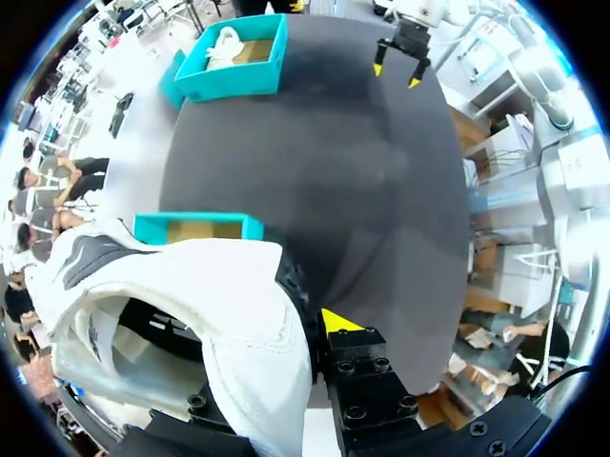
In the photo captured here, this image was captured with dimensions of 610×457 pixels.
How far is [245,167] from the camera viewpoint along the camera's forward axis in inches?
19.61

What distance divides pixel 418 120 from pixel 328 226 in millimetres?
480

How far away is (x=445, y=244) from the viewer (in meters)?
0.496

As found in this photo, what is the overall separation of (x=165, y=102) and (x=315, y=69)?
1062mm

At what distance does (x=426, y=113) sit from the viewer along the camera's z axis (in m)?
0.514

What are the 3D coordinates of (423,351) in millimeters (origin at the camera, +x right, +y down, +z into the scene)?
(388, 385, 483)

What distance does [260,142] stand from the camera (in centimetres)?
50.2

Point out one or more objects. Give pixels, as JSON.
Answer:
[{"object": "white shoe", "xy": [191, 314]}]

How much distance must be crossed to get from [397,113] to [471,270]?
1062mm

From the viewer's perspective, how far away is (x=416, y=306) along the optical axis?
1.604 ft

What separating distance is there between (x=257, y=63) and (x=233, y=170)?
1.002ft

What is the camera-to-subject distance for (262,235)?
0.483 m

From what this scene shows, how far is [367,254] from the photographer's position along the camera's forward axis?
1.618 feet

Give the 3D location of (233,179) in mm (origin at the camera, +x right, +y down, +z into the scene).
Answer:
(-186, -141, 496)

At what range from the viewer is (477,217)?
71.4 centimetres
